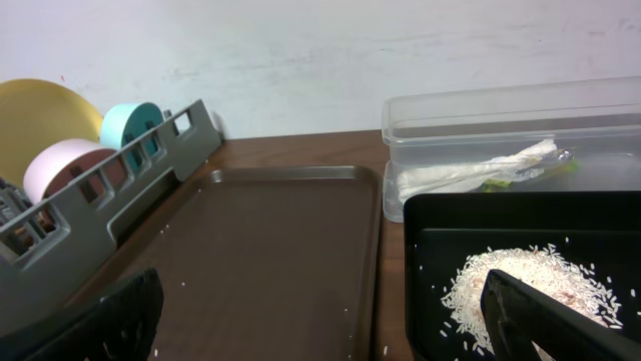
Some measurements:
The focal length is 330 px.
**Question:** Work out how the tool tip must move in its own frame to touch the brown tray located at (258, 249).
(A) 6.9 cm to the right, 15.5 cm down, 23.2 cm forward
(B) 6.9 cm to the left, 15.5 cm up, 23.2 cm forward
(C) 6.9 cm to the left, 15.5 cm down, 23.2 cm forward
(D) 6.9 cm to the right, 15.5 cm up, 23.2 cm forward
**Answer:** C

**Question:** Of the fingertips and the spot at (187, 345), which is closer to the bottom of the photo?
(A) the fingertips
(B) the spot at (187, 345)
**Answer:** B

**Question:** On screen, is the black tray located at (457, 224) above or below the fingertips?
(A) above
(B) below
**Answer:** A

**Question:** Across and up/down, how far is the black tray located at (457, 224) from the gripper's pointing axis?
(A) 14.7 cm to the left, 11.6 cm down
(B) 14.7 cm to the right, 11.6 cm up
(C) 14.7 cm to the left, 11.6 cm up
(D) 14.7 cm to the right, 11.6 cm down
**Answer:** D

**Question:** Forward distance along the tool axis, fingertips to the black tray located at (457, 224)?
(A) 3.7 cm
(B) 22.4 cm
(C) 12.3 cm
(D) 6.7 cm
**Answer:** B

